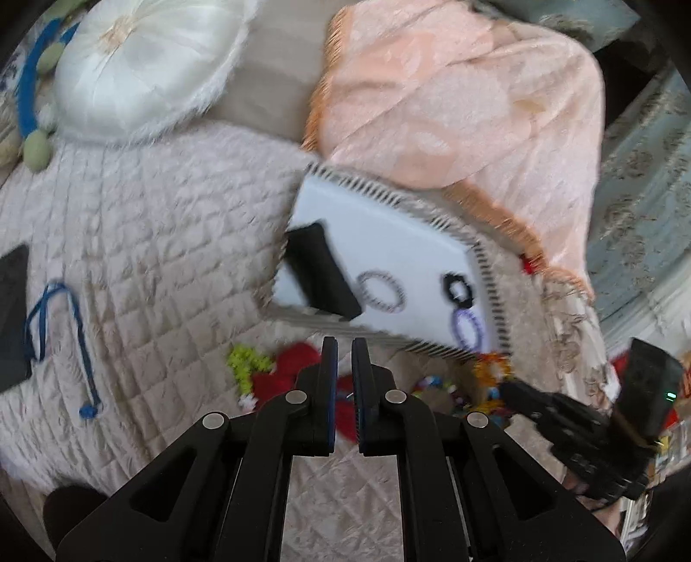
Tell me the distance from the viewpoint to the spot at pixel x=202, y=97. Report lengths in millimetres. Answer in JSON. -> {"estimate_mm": 277}
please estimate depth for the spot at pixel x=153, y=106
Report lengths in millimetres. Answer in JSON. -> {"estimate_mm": 239}
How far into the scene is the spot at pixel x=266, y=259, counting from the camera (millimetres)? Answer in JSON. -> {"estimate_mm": 276}
